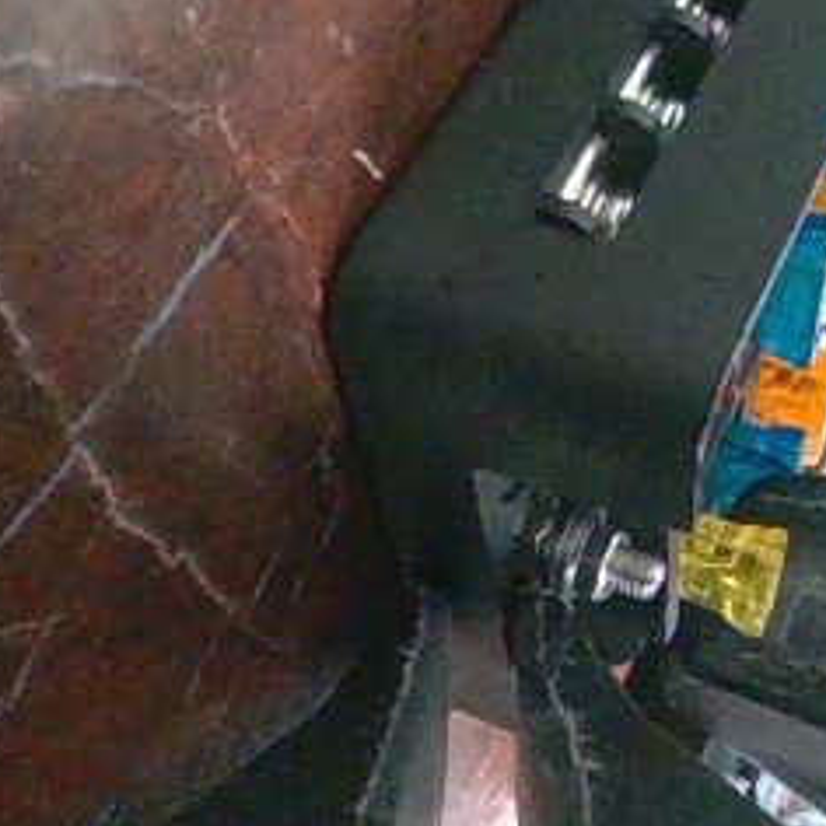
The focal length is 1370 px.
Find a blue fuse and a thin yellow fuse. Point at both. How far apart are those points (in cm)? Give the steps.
Blue fuse: pixel (796, 327), depth ~ 13.5 cm
Thin yellow fuse: pixel (733, 561), depth ~ 15.0 cm
Offset in the image plane ~ 2.5 cm
Depth offset = 15.0 - 13.5 = 1.5 cm
Distance = sqrt(offset in the image plane**2 + depth offset**2) = sqrt(2.5**2 + 1.5**2) = 2.9 cm
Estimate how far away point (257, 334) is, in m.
0.101
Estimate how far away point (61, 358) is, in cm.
8.1
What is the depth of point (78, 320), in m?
0.082
